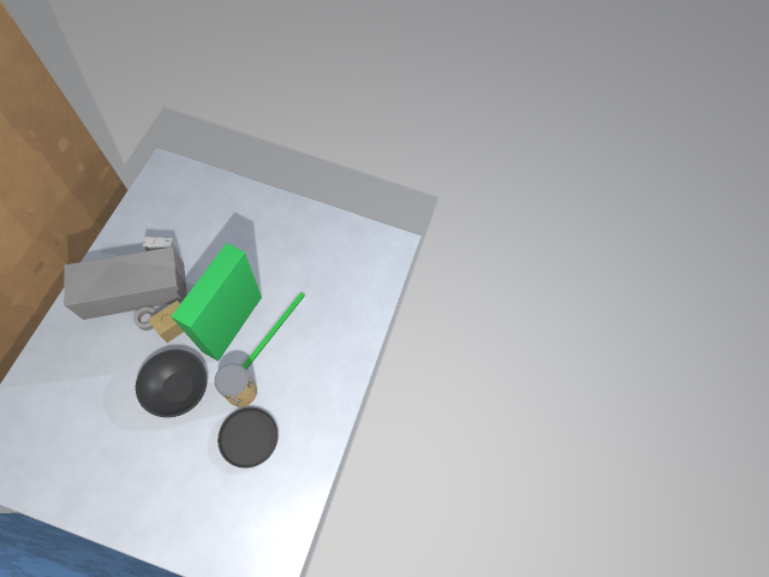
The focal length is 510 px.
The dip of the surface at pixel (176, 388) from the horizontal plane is 0°.
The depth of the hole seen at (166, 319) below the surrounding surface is 4 mm.
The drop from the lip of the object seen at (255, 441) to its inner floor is 15 mm.
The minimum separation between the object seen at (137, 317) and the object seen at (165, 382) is 85 mm.
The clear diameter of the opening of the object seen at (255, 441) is 118 mm.
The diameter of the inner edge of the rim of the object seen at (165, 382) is 136 mm.
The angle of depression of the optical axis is 66°.
